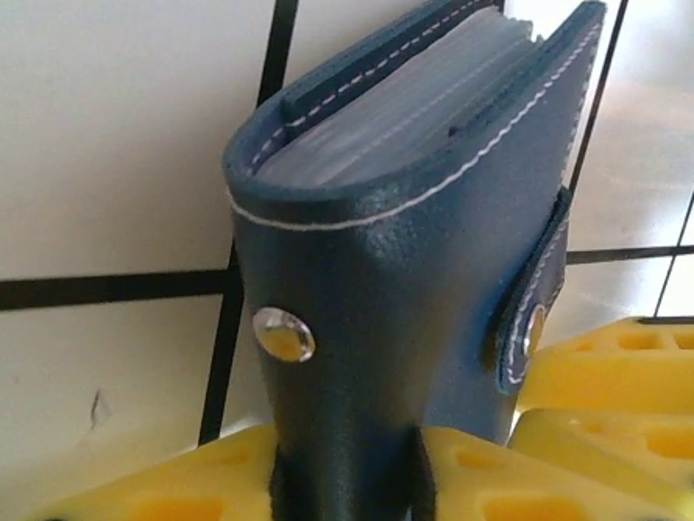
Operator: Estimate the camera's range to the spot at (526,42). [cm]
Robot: 9.5 cm
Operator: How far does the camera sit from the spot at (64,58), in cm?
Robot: 6.6 cm
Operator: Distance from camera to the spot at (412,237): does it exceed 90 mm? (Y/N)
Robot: N
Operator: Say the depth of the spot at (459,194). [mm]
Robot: 68 mm
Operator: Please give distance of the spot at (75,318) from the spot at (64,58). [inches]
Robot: 1.2 in
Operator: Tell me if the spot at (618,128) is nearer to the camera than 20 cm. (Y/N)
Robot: Y
